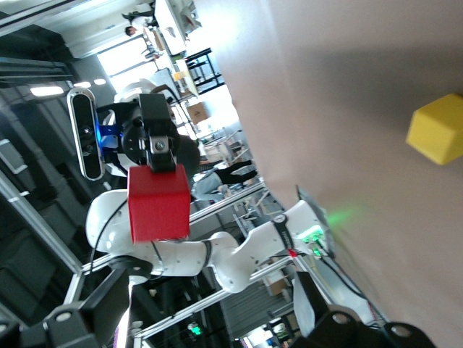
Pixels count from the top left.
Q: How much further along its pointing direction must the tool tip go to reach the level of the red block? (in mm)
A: 139 mm.
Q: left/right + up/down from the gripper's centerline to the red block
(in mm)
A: Left 68 mm; up 22 mm.
